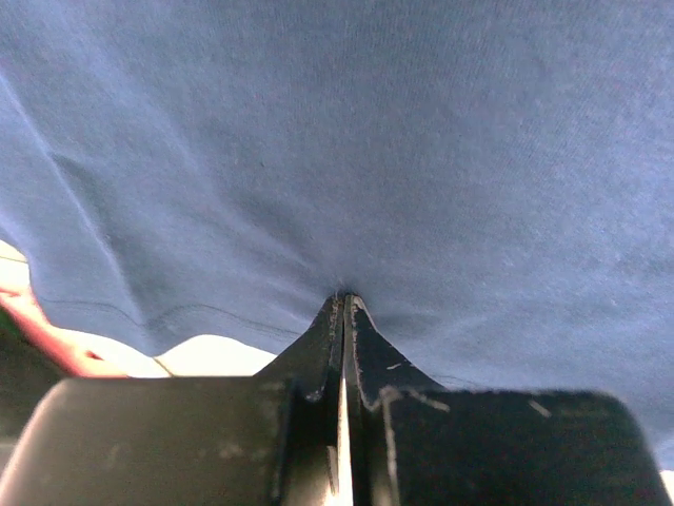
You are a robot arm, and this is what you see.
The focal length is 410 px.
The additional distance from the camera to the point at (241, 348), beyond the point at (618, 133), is 13 cm.
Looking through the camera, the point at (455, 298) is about 13 cm away.
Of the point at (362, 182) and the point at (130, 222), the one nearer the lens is the point at (362, 182).
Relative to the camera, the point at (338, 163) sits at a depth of 10 cm.
